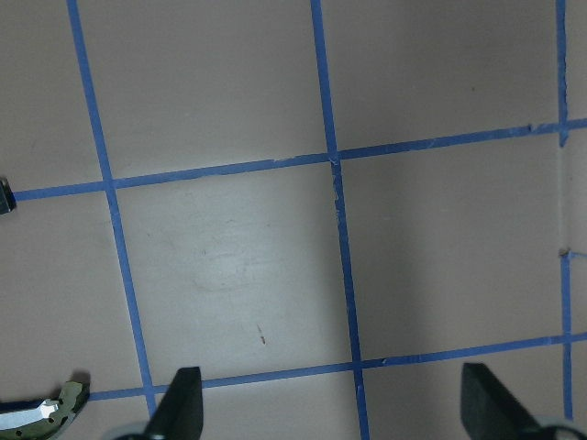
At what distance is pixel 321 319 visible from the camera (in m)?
0.479

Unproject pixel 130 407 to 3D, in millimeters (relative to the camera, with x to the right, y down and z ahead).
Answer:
(-192, 217, 495)

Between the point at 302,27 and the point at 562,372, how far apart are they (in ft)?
1.588

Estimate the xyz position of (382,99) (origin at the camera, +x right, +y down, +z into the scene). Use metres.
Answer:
(0.090, -0.126, 0.439)

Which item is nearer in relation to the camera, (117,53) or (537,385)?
(117,53)

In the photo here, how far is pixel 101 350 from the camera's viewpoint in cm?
48.2

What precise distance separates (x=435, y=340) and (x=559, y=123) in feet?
0.882

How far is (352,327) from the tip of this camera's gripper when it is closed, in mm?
331

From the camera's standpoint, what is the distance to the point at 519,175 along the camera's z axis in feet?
1.488

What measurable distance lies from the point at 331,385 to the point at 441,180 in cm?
26.3

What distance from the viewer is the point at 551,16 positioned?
0.427m

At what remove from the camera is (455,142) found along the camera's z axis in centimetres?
44.7

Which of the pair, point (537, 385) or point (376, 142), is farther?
point (537, 385)

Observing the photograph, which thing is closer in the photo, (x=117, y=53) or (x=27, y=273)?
(x=117, y=53)

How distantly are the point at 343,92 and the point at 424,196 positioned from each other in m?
0.140

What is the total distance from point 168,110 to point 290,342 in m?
0.285

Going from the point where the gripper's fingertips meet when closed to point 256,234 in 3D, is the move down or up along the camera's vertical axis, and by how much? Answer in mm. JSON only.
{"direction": "up", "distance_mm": 44}

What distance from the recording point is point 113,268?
0.466 meters

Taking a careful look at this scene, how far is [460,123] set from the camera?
444 mm

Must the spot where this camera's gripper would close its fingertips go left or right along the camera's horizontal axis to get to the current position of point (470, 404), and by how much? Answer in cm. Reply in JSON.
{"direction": "right", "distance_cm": 4.4}

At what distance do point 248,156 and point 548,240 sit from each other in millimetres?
340

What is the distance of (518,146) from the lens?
448 mm

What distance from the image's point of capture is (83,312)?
0.474 meters

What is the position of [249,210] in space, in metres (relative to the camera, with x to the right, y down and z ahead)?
(-0.049, -0.012, 0.457)

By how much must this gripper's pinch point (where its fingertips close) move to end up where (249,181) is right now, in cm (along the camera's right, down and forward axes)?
(-6.2, -10.0, 29.2)
